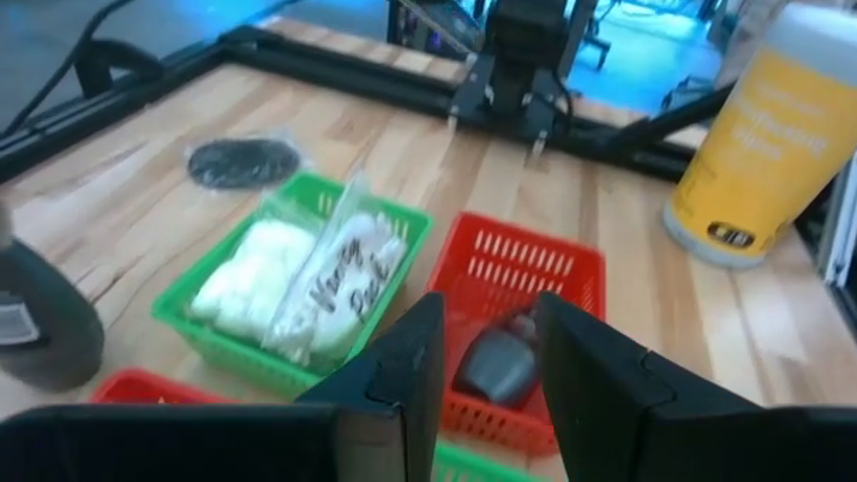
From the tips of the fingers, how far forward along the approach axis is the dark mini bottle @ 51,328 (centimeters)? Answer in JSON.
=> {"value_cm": 9.7}
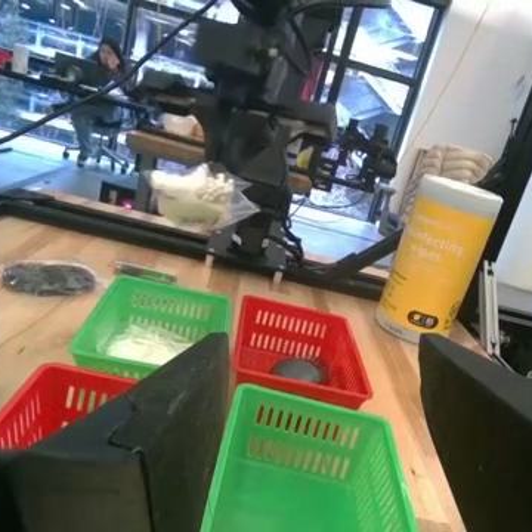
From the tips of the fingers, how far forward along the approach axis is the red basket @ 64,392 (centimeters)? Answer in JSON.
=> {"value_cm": 16.7}
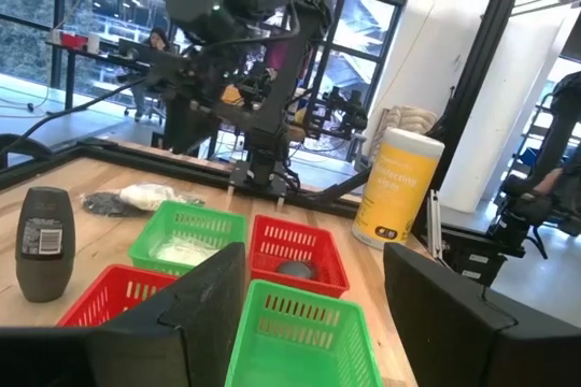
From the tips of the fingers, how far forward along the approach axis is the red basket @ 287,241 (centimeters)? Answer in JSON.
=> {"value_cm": 36.3}
